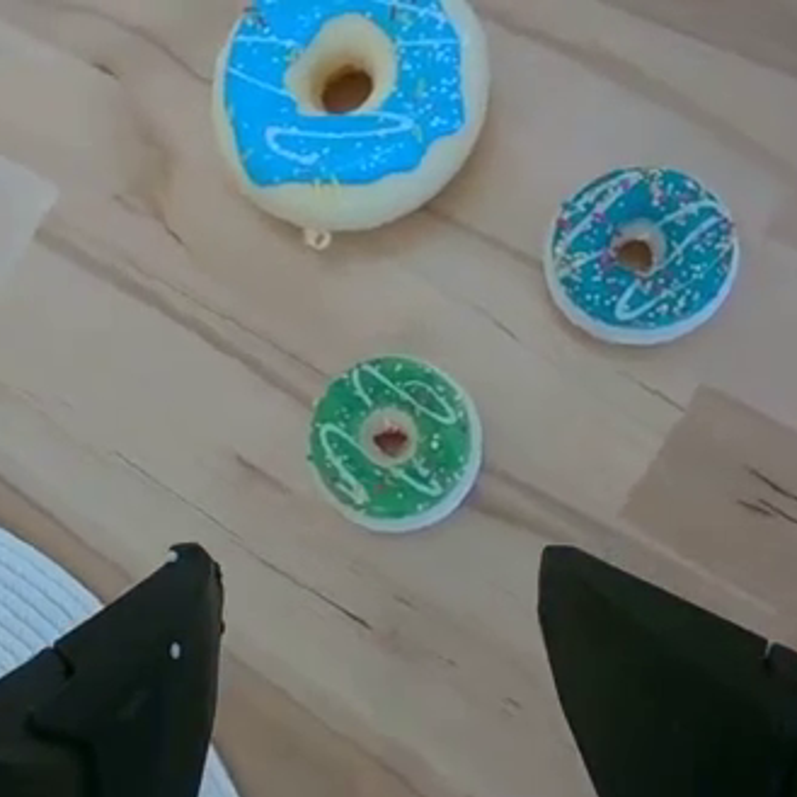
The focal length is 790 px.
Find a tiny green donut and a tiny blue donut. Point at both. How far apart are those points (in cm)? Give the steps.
Tiny green donut: at (393, 422), depth: about 22.6 cm
Tiny blue donut: at (640, 262), depth: about 21.4 cm
Difference across the image: about 7.9 cm
Depth difference = 22.6 - 21.4 = 1.2 cm
Distance = sqrt(difference across the image^2 + depth difference^2) = sqrt(7.9^2 + 1.2^2) = 8.0 cm
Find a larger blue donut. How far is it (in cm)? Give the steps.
Location: (296, 146)
Opposite edges: (224, 94), (461, 88)
Apparent size = sqrt((461 - 224)^2 + (94 - 88)^2) = 237 px
Actual size: about 6.9 cm
Distance from the camera = focal length * actual size / apparent size = 790 * 6.9 / 237 = 23.0 cm
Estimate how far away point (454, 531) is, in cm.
22.9
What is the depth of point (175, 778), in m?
0.08
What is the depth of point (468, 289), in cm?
23.6
